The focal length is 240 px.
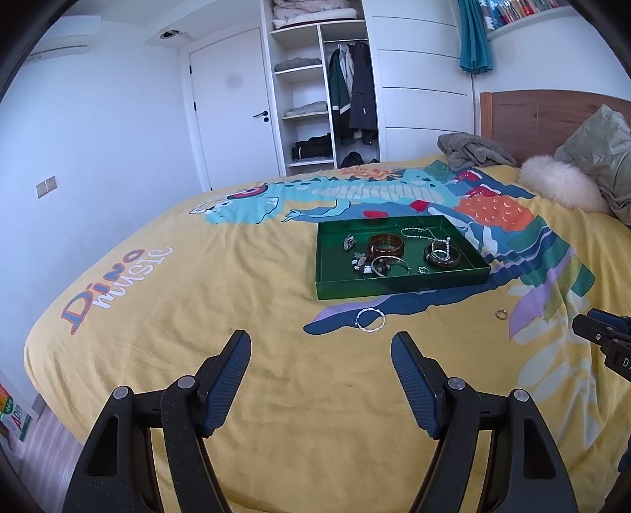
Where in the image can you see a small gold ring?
(501, 314)

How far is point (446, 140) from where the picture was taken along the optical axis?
0.92 metres

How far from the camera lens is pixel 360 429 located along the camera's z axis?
8.11 inches

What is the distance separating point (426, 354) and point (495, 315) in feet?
0.45

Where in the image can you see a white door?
(233, 111)

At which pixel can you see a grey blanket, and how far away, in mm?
[473,152], 751 mm

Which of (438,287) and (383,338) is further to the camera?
(438,287)

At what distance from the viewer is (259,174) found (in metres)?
2.28

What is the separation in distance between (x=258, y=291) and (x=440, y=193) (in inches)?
26.58

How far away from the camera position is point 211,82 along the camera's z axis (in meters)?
1.74

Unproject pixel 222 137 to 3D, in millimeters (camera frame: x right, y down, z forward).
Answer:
(-1014, -1353, 2084)

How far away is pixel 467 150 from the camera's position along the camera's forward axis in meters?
0.78

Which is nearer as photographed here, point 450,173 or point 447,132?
point 450,173

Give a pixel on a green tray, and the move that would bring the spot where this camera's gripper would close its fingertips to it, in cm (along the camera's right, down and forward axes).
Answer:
(398,285), offset (12.0, -0.9, 22.9)

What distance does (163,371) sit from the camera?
0.872 feet

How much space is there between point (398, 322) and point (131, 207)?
2.08 meters

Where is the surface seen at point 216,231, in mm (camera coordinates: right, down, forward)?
(-302, -107, 651)

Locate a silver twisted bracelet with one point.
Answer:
(370, 319)

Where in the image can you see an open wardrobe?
(323, 87)

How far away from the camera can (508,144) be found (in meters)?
0.89

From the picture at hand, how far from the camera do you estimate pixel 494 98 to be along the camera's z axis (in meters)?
0.87

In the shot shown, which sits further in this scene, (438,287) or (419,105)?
(419,105)

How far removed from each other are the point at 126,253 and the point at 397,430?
36.01 inches
